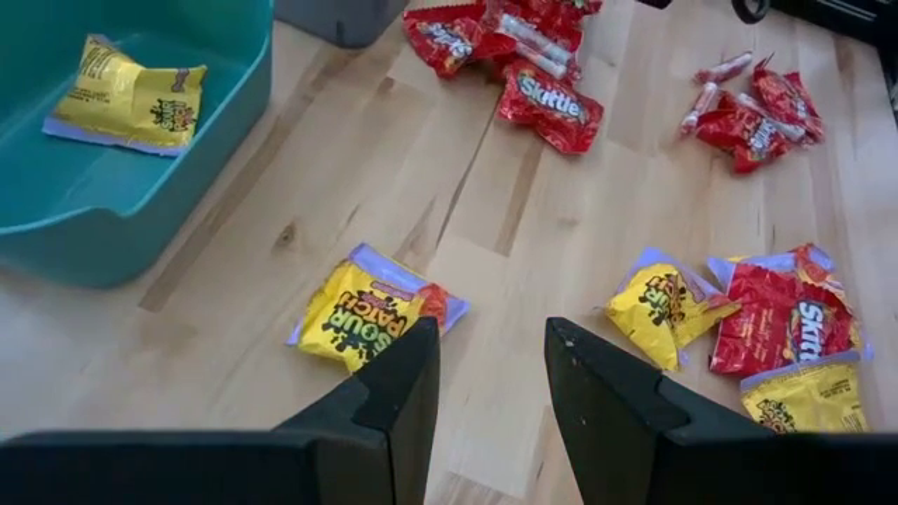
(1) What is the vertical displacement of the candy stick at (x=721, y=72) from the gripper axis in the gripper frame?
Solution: up by 7.3 cm
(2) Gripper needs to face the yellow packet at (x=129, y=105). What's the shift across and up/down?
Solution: left by 19.8 cm, up by 4.9 cm
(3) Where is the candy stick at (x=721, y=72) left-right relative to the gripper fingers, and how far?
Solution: right by 23.2 cm
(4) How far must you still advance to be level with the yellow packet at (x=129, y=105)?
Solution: 17.7 cm
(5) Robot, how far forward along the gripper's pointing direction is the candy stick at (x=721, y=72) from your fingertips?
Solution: 34.5 cm
